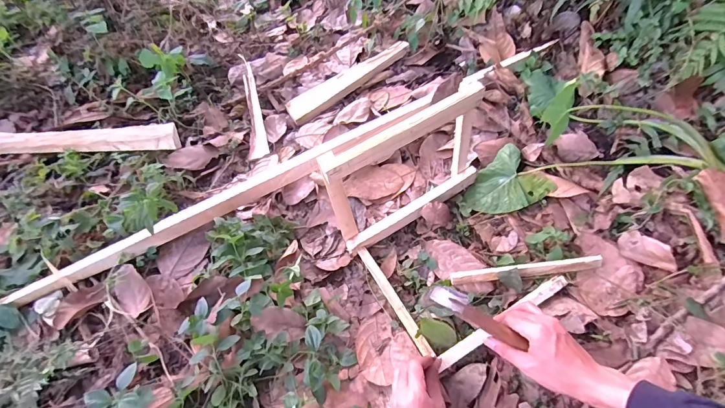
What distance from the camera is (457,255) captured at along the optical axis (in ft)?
2.17

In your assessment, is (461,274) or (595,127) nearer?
(461,274)

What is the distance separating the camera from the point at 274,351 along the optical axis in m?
0.58

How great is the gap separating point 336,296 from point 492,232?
304 mm

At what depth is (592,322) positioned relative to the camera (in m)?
0.55

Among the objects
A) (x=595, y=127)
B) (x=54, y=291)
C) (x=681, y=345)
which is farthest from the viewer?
(x=595, y=127)

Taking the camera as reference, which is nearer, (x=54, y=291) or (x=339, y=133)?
(x=54, y=291)

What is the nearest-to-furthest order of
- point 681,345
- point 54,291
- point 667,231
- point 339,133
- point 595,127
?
1. point 681,345
2. point 667,231
3. point 54,291
4. point 595,127
5. point 339,133

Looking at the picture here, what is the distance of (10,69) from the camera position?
101.7 cm

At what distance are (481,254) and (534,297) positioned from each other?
0.378 feet

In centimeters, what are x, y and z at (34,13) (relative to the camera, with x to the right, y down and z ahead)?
(-97.5, -56.5, 112.0)

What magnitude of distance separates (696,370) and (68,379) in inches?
34.90

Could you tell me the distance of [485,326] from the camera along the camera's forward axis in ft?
1.68

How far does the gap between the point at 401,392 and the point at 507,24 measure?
0.86m

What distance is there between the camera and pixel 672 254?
563 millimetres

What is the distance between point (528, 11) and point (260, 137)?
28.77 inches

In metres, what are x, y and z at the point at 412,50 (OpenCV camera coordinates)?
(0.126, -0.392, 0.960)

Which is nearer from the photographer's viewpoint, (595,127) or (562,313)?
(562,313)

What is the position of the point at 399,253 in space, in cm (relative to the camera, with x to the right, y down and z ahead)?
(6.8, 9.1, 69.5)

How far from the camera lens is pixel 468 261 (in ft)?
2.15

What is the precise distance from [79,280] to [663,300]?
0.94 m

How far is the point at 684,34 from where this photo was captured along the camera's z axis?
2.098 feet

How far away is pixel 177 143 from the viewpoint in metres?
0.81
